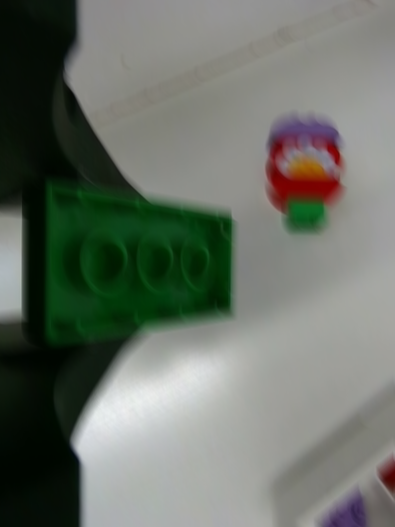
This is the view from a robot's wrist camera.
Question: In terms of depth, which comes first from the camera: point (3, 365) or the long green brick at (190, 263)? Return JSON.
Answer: {"answer": "point (3, 365)"}

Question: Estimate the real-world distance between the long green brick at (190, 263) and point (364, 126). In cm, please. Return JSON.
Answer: {"answer_cm": 35.0}

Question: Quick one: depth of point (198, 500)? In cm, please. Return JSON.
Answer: {"answer_cm": 32.8}

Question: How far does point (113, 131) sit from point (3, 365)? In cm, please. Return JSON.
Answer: {"answer_cm": 36.6}

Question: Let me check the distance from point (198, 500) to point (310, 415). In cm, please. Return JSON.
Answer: {"answer_cm": 12.1}

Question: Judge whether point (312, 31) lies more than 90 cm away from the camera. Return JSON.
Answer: {"answer": false}

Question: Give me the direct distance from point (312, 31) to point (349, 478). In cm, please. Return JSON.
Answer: {"answer_cm": 42.0}

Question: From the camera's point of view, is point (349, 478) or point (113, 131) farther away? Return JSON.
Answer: {"answer": "point (113, 131)"}

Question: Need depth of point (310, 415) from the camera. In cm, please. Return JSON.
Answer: {"answer_cm": 34.0}

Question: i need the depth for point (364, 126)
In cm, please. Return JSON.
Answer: {"answer_cm": 39.3}

